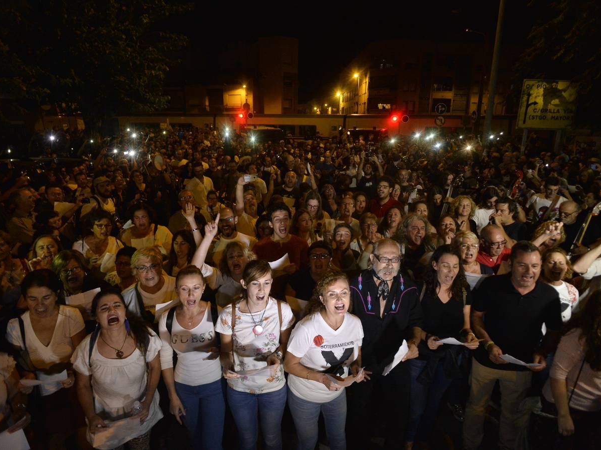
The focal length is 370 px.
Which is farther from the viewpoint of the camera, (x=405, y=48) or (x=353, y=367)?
(x=405, y=48)

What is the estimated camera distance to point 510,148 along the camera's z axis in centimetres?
1574

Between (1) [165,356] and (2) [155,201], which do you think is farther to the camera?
(2) [155,201]

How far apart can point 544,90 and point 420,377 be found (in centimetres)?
1198

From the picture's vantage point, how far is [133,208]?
527cm

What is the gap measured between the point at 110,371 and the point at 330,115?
3645 centimetres

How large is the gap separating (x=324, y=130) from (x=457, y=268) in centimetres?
3608

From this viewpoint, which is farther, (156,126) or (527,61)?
(156,126)

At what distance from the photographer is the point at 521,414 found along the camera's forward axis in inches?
121

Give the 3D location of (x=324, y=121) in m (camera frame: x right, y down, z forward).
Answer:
(2.46, -10.43, 37.61)

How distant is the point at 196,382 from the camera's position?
10.0 feet

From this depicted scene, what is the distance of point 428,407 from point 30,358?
333 centimetres

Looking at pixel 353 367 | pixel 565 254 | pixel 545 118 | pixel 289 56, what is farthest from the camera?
pixel 289 56

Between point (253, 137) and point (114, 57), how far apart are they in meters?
9.24

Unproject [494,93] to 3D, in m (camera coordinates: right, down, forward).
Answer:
(7.24, -4.92, 13.77)

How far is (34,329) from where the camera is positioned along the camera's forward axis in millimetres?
2972

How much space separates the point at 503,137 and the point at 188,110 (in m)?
39.1

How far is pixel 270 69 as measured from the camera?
53.2 metres

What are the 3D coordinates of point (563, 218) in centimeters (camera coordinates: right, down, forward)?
(361, -9, 504)

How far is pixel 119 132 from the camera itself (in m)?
33.0

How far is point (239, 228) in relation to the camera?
549 centimetres

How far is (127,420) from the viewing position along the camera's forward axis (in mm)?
2783

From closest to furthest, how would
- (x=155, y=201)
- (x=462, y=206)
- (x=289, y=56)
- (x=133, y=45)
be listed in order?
(x=462, y=206) < (x=155, y=201) < (x=133, y=45) < (x=289, y=56)
